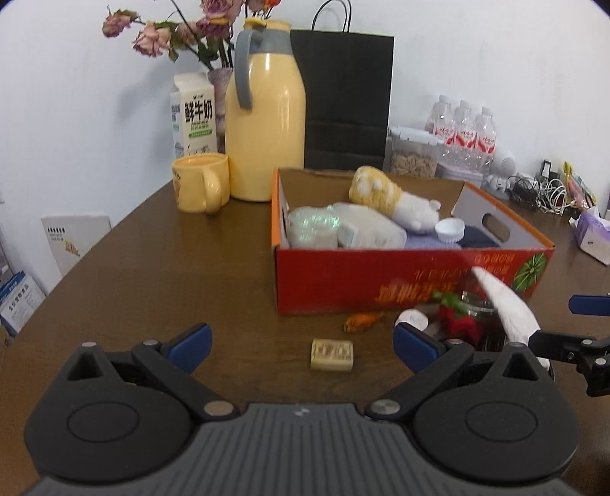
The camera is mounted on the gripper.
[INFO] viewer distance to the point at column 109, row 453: 3.6 centimeters
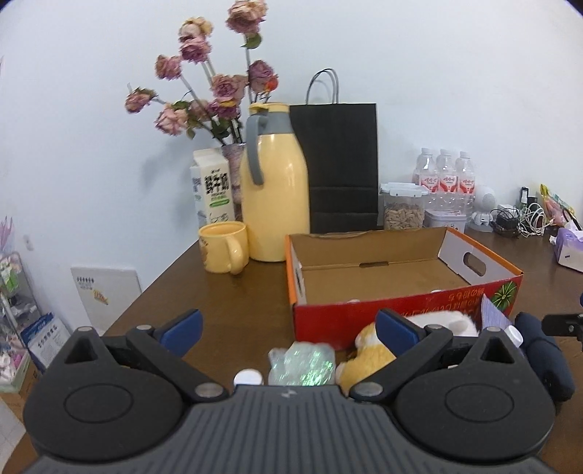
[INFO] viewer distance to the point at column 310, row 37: 58.8 centimeters
